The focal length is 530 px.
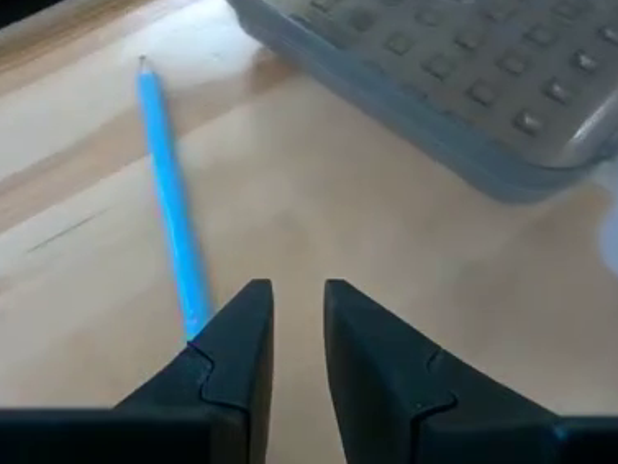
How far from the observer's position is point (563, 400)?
0.442ft

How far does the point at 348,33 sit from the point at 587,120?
83 millimetres

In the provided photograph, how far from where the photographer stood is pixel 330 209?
16.1cm

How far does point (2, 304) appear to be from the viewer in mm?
147

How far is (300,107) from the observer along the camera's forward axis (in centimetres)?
18.1

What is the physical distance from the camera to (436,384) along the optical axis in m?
0.066

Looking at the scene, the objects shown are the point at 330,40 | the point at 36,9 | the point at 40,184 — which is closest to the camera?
the point at 40,184

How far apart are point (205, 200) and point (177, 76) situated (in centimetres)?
5.6

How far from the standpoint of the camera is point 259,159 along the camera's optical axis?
17.0cm

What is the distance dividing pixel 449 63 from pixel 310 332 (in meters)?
0.104

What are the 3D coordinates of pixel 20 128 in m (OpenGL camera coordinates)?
(-0.103, 0.037, -0.179)

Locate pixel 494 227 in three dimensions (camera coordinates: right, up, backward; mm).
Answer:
(52, 2, -158)

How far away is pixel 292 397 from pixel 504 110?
4.33 inches

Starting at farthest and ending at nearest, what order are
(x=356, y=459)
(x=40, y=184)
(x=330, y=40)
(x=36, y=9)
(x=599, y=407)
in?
(x=36, y=9)
(x=330, y=40)
(x=40, y=184)
(x=599, y=407)
(x=356, y=459)

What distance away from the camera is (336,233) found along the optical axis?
6.19 inches

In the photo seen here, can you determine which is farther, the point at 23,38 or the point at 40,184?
the point at 23,38

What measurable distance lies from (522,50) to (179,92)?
0.119 meters

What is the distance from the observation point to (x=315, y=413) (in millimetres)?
133

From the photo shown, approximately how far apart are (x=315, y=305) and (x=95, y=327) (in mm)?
61

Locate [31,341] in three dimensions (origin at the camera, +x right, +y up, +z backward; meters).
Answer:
(-0.077, -0.031, -0.141)

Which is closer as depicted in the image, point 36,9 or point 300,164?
point 300,164

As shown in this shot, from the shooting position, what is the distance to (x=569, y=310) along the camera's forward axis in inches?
5.73
